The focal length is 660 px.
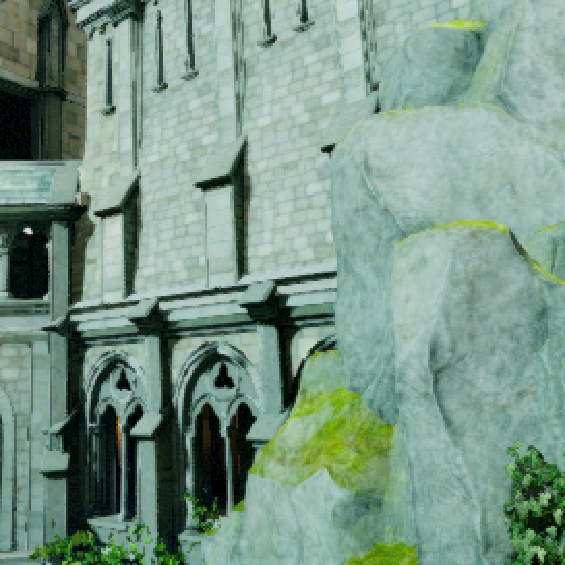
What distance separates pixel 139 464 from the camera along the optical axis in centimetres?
1453

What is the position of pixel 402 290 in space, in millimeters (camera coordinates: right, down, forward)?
(1520, 67, 8987)

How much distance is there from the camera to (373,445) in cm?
1056

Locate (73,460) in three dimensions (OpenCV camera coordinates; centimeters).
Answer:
(-527, 438, 1641)

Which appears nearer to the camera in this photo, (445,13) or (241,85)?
(445,13)

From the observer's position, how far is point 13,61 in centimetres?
2112

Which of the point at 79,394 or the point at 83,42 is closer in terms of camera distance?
the point at 79,394

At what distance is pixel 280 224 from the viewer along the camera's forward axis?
44.6 ft

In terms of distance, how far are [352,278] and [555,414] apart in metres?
3.94

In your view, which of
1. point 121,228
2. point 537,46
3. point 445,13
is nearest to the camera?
point 537,46

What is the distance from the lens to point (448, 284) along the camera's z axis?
8.48 metres

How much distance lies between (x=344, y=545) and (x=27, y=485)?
9.64m

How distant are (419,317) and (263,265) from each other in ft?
18.2

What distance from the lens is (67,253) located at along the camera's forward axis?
16777 mm

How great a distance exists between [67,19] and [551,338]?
20.5 meters

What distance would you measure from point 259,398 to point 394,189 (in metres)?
5.53

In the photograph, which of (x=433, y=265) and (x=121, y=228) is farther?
(x=121, y=228)

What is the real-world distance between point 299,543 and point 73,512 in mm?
8110

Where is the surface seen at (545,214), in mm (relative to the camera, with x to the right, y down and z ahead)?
(3463, -965, 9329)

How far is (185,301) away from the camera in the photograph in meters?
14.4

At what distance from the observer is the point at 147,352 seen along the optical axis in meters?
15.1

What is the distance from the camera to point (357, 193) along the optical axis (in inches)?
423

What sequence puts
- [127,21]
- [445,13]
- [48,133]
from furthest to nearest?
[48,133], [127,21], [445,13]
